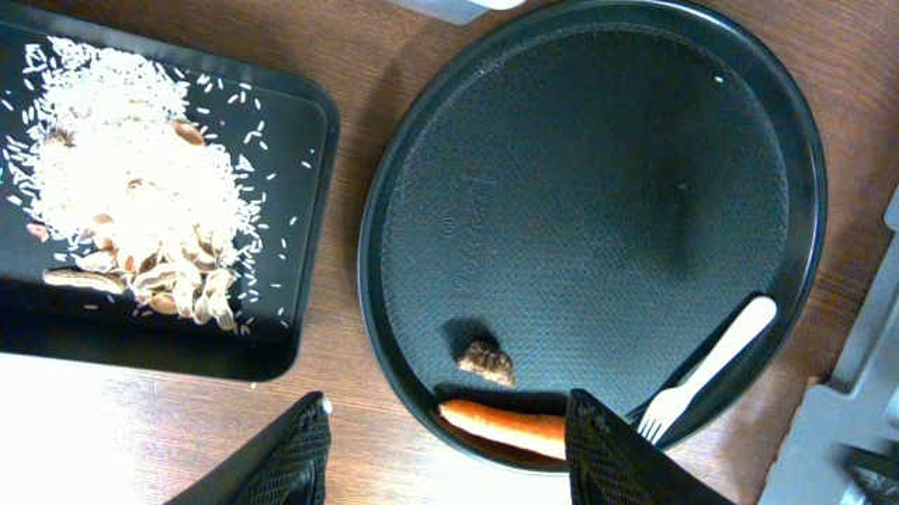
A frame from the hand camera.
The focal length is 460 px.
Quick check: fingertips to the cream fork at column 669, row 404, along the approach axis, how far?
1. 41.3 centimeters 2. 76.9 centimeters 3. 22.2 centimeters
3. 22.2 centimeters
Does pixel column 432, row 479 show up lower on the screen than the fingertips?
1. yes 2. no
1. yes
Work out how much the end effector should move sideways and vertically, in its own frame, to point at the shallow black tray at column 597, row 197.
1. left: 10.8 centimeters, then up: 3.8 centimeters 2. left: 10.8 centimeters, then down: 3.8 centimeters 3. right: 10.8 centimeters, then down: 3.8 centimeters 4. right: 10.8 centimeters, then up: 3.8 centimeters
3. right: 10.8 centimeters, then down: 3.8 centimeters
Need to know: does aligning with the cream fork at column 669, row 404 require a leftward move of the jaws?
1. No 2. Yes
1. No
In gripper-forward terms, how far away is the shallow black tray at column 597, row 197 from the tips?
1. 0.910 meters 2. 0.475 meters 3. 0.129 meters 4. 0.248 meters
4. 0.248 meters
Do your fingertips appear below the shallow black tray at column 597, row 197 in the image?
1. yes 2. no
1. yes
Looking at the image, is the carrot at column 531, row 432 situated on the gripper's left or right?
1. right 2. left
1. right
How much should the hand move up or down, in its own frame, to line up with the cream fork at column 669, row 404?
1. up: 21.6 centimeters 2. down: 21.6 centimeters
2. down: 21.6 centimeters
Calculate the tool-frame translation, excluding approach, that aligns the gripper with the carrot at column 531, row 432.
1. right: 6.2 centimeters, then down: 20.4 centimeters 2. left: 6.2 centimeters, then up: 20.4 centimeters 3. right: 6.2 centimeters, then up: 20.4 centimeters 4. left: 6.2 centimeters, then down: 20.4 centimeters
1. right: 6.2 centimeters, then down: 20.4 centimeters
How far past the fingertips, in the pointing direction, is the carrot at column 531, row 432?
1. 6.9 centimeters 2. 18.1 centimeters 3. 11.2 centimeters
2. 18.1 centimeters
